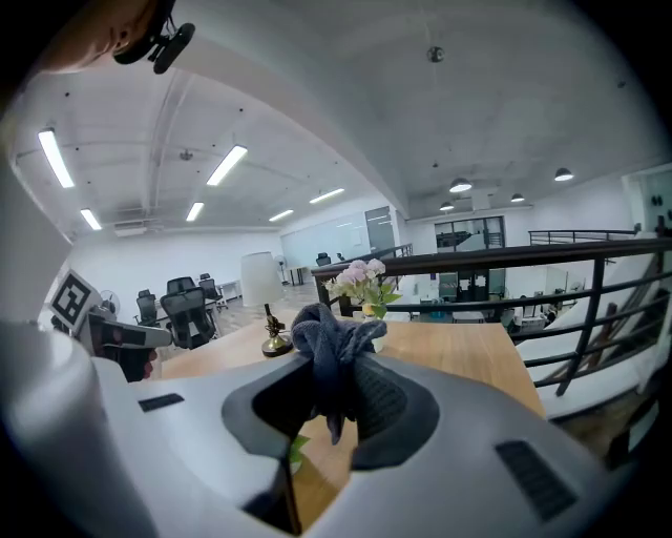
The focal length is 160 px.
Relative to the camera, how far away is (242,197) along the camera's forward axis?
4.313m

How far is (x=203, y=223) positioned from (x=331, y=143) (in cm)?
498.4

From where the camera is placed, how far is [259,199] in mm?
4759

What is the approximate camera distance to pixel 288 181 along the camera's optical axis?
413.4cm

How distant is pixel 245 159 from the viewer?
2.784m

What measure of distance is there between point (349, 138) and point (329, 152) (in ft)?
8.380

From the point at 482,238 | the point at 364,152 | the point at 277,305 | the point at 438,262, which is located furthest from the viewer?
the point at 482,238

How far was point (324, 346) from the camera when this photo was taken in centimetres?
9.2

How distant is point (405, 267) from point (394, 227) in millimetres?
4467

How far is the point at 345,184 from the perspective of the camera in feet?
15.611

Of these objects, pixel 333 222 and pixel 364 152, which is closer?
pixel 364 152

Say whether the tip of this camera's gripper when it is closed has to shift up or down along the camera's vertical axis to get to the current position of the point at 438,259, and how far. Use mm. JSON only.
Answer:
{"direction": "up", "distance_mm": 108}

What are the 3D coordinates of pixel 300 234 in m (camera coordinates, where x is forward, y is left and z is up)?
(5.678, 1.268, 1.378)

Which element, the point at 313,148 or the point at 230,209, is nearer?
the point at 313,148

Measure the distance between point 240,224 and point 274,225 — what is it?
1.266 meters

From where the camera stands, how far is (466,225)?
5.054 m

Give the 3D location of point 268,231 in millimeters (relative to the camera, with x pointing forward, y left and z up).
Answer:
(5765, 2584, 1569)

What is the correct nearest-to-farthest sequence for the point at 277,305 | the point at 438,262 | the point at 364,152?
the point at 438,262, the point at 364,152, the point at 277,305

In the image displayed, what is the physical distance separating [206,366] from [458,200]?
7354 mm

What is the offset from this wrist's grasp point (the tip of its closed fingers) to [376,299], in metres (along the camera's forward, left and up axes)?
(0.353, -0.129, -0.029)

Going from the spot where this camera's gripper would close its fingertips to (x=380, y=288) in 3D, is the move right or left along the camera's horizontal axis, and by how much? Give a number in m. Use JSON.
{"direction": "right", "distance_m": 0.145}

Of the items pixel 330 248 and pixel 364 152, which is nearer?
pixel 364 152

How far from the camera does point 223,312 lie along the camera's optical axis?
3.884m

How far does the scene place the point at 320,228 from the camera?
545.0 centimetres

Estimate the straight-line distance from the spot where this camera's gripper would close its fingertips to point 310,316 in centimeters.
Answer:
2.4

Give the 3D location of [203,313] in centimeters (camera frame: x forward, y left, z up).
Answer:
(149.8, 152.7, -47.6)

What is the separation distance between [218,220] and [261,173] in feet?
7.688
